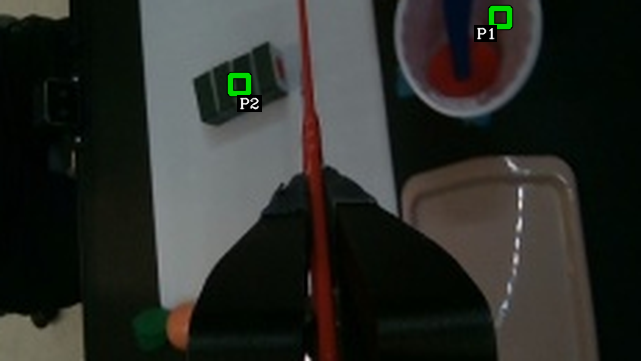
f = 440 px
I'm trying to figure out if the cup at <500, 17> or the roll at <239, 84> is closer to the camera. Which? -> the cup
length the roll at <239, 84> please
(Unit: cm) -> approximately 9.1 cm
